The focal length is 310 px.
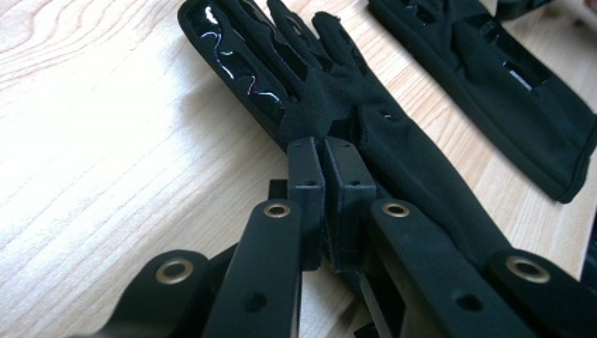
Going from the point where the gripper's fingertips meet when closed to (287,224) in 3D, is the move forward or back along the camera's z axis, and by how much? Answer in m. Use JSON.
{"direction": "back", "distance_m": 0.041}

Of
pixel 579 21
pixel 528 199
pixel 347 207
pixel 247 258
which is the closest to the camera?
pixel 247 258

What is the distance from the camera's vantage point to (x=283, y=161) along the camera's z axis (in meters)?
0.14

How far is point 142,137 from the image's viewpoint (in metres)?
0.12

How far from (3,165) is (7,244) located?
28mm

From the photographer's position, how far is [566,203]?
0.645 ft

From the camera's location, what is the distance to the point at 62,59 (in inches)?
4.88

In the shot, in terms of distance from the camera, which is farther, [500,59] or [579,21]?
[579,21]

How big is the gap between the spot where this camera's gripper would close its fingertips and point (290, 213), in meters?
0.04

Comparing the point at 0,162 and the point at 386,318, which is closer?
the point at 386,318

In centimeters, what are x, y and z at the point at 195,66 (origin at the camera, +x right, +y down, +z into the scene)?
(-4.9, -4.8, 14.3)

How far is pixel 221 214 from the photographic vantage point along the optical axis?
123 millimetres

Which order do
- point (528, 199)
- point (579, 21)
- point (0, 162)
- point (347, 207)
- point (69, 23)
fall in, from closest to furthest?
point (347, 207), point (0, 162), point (69, 23), point (528, 199), point (579, 21)

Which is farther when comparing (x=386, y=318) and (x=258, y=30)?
(x=258, y=30)

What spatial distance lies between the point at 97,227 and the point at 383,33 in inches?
7.45

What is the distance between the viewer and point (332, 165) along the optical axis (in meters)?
0.09

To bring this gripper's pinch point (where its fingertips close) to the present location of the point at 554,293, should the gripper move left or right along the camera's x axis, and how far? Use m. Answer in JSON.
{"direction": "right", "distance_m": 0.034}

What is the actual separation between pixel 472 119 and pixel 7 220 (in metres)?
0.23

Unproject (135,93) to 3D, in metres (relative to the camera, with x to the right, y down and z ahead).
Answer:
(-0.069, -0.032, 0.129)

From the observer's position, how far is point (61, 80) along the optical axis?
0.12 m

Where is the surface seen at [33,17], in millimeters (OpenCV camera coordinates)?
(-110, -63, 126)

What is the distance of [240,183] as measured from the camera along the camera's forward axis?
0.13 m

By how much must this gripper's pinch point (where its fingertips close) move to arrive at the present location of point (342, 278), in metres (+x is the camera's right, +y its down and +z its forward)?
(0.009, 0.044, 0.018)

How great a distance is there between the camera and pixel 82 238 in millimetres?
105

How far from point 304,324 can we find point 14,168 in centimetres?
11.9

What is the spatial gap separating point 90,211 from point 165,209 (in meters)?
0.03

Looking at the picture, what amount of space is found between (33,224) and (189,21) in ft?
0.29
